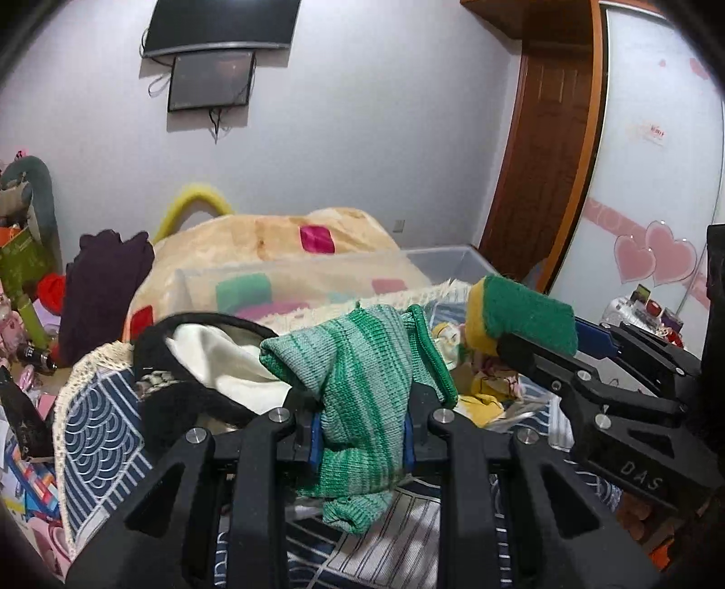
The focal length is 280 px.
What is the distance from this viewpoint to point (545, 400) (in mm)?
132

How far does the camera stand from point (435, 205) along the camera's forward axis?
192.7cm

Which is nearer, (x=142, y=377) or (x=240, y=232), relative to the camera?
(x=142, y=377)

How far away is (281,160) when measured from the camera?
128.7 cm

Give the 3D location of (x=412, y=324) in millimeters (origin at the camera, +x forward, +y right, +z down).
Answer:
(119, 21, 14)

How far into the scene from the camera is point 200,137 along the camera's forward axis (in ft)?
3.342

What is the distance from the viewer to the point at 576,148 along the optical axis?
4.127 ft

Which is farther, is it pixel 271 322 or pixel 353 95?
pixel 353 95

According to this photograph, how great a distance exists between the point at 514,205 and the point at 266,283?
217.2 cm

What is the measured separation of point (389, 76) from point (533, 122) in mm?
1154

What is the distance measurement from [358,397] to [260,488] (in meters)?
0.045

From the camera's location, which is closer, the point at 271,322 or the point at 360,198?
the point at 271,322

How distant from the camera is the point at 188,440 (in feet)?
0.199

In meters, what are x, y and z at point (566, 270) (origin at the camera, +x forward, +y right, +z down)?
(1.082, 0.982, -0.109)

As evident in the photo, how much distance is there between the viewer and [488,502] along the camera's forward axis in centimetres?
4.3

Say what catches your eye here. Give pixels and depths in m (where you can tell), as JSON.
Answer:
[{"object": "dark purple garment", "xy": [104, 280]}, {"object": "sponge", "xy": [521, 312], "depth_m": 0.126}, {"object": "green striped knit cloth", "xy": [362, 390], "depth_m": 0.088}]

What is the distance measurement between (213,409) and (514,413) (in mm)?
149

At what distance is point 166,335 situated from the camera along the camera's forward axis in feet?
0.337
